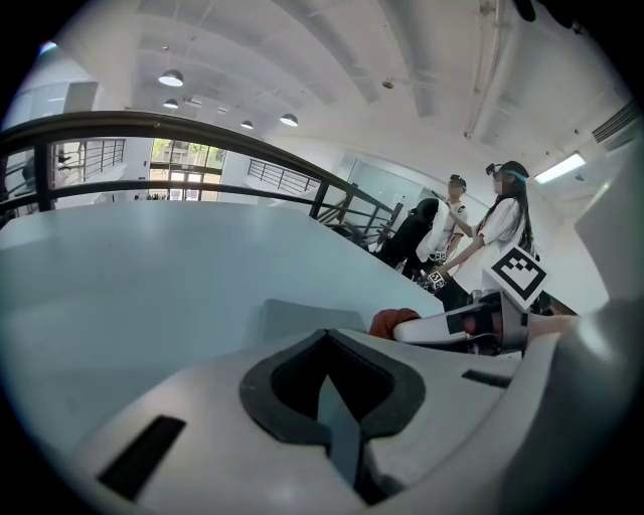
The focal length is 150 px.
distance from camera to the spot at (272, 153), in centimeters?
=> Roughly 63.6 centimeters from the viewpoint.
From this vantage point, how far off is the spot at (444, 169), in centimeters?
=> Estimated at 252.3 centimeters.
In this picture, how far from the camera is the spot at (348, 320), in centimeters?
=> It's about 23.2 centimeters away.
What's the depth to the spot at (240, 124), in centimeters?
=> It's about 388.3 centimeters away.
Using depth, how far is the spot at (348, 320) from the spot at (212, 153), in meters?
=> Straight line: 7.263 meters.
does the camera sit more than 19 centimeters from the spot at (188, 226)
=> yes
